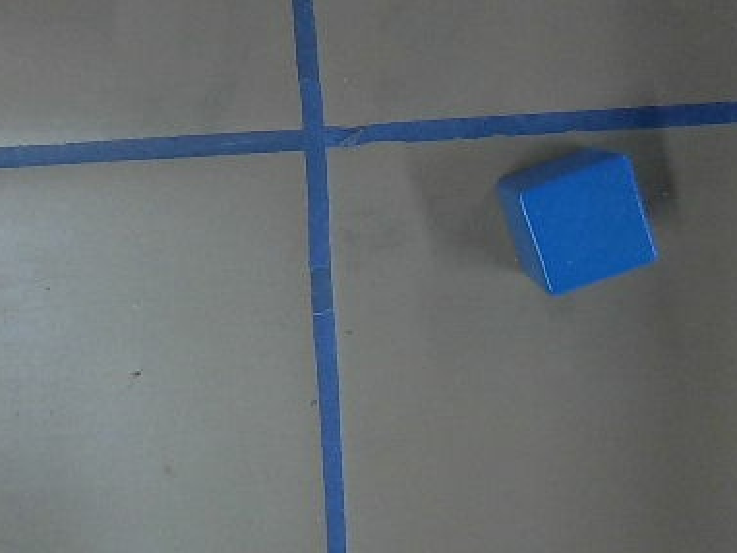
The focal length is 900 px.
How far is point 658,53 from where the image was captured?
422mm

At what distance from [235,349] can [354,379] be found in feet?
0.200

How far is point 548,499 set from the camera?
0.464m

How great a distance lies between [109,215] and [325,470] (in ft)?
0.543

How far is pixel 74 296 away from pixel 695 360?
1.005 ft

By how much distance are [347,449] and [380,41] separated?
199 mm

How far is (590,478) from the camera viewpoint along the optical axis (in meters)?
0.463

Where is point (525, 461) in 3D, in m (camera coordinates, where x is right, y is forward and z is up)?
(0.079, 0.459, -0.094)

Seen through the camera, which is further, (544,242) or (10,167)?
(10,167)

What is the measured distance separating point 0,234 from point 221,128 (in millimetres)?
116

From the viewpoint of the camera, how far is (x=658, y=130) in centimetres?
42.9

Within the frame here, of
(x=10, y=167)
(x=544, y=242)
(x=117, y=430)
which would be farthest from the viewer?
(x=117, y=430)

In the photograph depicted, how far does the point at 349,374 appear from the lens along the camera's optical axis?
44.4 cm

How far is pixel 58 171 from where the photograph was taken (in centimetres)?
41.5

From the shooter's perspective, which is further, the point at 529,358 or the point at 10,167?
the point at 529,358

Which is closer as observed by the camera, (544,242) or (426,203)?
(544,242)

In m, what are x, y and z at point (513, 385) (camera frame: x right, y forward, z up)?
(0.072, 0.450, -0.054)

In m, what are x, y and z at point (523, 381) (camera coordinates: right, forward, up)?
(0.077, 0.451, -0.052)

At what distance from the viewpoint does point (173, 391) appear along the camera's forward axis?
0.440 metres

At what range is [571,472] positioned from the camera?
18.18 inches

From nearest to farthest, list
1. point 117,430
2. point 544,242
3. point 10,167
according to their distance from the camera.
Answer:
point 544,242, point 10,167, point 117,430

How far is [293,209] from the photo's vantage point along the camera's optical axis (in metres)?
0.426

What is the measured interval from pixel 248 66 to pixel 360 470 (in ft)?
0.675
